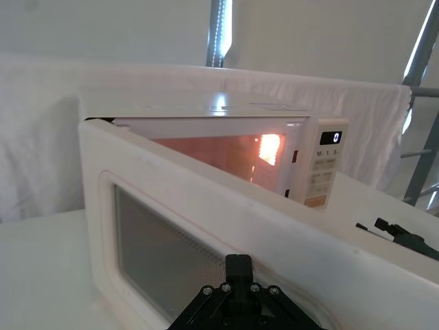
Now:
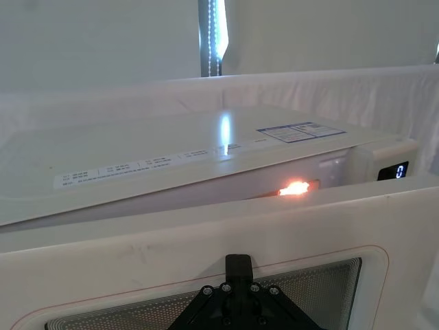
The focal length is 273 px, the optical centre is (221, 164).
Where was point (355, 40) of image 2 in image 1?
[334, 55]
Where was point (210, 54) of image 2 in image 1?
[215, 51]
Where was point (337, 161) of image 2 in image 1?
[297, 124]
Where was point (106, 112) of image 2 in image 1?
[138, 81]
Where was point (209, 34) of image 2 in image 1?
[216, 35]
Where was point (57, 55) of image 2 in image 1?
[94, 34]
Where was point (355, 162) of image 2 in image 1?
[308, 126]
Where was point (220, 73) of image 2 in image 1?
[221, 67]
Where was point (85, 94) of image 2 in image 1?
[125, 66]
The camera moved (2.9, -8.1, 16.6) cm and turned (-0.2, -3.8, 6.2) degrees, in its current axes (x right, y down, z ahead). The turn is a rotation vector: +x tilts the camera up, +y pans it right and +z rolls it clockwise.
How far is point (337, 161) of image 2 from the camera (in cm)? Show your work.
Match in image 1: (297, 124)
Lens distortion: small
Without the rotation = (297, 124) rotated by (0.2, 3.8, -6.2) degrees = (312, 113)
Parallax in y = 113 - 161 = -48 px
Pixels from centre = 113 - 164 = -51 px
Depth = (focal length × move down - pixels from centre × move ahead) / parallax = (273 × (-8.1) - (-51) × 16.6) / (-48) = (-2211.3 - (-846.6)) / (-48) = -1364.7 / (-48) = 28.4 cm
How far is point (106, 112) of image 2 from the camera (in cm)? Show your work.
Match in image 1: (138, 81)
Lens distortion: small
Without the rotation = (138, 81) rotated by (0.2, 3.8, -6.2) degrees = (149, 90)
Parallax in x = 149 - 106 = 43 px
Pixels from centre = 149 - 221 = -72 px
Depth = (focal length × move right - pixels from centre × move ahead) / parallax = (273 × 2.9 - (-72) × 16.6) / 43 = (791.7 - (-1195.2)) / 43 = 1986.9 / 43 = 46.2 cm
